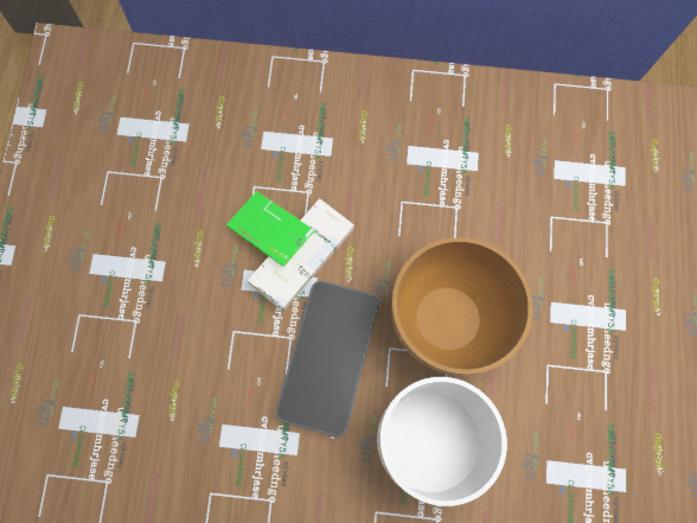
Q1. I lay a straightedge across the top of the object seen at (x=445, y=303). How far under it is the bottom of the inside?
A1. approximately 0.064 metres

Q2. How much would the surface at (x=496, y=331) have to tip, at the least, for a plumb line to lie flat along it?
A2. approximately 37°

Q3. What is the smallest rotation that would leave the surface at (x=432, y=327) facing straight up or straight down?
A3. approximately 0°

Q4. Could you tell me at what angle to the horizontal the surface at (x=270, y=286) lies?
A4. approximately 0°

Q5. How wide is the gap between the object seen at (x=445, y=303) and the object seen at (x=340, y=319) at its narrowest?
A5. approximately 0.024 metres

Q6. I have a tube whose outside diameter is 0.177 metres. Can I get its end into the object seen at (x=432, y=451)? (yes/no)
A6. no

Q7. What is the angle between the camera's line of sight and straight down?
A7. approximately 18°

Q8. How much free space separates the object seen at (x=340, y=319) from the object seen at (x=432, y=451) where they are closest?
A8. approximately 0.029 metres

